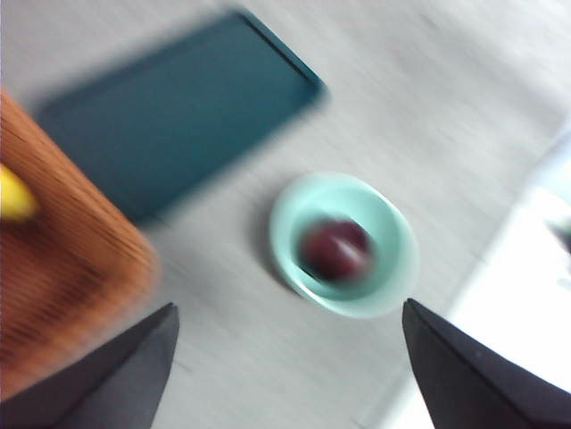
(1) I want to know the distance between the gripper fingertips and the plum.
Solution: Roughly 21.5cm
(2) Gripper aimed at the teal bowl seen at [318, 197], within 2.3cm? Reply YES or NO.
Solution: NO
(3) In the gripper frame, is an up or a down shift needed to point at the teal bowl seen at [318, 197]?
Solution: Down
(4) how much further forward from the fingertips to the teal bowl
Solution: Roughly 25.7cm
